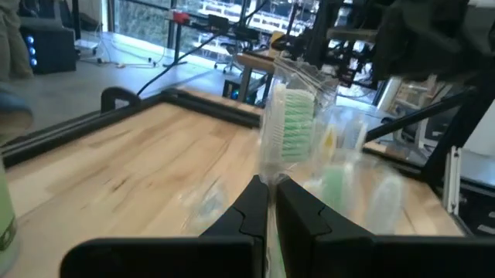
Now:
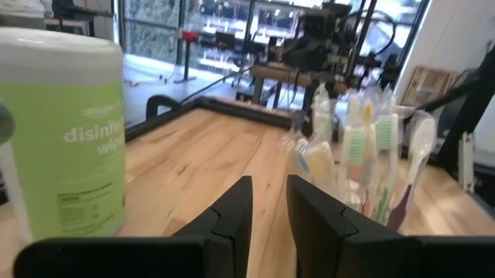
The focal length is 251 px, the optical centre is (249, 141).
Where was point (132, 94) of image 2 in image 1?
[116, 77]
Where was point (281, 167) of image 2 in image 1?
[244, 179]
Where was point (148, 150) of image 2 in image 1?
[86, 157]
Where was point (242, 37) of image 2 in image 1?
[237, 22]
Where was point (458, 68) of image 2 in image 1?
hidden
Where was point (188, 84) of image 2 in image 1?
[178, 68]
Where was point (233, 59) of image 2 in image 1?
[227, 44]
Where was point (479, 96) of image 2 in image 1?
[472, 108]
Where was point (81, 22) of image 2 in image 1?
out of view
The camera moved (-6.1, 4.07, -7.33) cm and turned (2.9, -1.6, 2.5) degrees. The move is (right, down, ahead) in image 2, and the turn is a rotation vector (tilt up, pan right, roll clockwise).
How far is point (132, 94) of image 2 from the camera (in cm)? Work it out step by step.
Same point in image 1: (116, 77)
Lens distortion: small
With the camera's turn undone = (116, 77) rotated by (-2.9, 1.6, -2.5) degrees = (124, 97)
Parallax in x = 124 - 132 = -8 px, too small to triangulate
Estimated depth ≈ 359.3 cm
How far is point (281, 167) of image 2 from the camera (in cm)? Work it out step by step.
Same point in image 1: (244, 179)
Lens distortion: small
With the camera's turn undone = (244, 179) rotated by (-2.9, 1.6, -2.5) degrees = (253, 192)
Parallax in x = 253 - 281 = -28 px
Pixels from centre = 253 - 249 = 4 px
Depth = (focal length * move right - pixels from centre * move ahead) / parallax = (251 * (-6.1) - 4 * (-7.33)) / (-28) = (-1531.1 - (-29.32)) / (-28) = -1501.78 / (-28) = 53.6 cm
